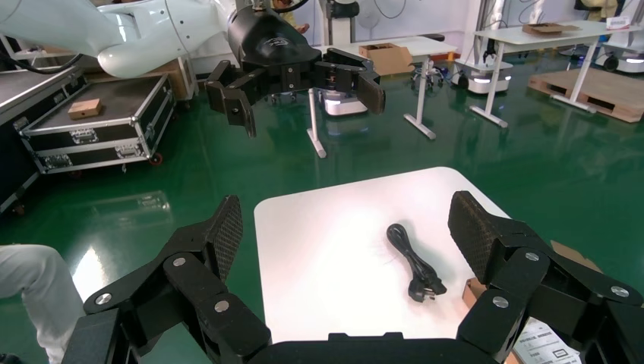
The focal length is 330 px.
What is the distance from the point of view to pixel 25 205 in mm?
2135

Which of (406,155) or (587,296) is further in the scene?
(406,155)

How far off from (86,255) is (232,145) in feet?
4.303

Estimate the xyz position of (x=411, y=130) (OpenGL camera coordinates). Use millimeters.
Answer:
(731, 462, -2781)

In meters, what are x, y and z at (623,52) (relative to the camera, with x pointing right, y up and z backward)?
(3.091, 1.374, -3.390)

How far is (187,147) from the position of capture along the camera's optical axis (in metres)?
2.725

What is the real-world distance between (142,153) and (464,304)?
2339mm

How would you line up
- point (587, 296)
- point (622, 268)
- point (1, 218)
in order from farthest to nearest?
point (1, 218) → point (622, 268) → point (587, 296)

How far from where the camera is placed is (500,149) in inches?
96.56

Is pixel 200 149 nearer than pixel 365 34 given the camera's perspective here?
Yes

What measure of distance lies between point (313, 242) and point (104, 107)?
2361mm

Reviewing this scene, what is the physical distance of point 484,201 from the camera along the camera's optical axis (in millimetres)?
843

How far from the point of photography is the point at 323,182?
217.8 centimetres

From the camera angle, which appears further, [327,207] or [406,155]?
[406,155]

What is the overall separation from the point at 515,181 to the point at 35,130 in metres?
3.067

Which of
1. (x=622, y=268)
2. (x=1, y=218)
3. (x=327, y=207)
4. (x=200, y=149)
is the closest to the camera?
(x=327, y=207)

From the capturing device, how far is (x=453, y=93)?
3502mm

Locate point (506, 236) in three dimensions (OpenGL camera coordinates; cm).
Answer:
(6.3, -1.7, -11.3)

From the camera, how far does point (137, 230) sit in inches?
73.60

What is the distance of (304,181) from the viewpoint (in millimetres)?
2206

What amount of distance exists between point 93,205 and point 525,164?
2.871 metres

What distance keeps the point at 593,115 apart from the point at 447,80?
4.787ft

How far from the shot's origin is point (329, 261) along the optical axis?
27.73 inches
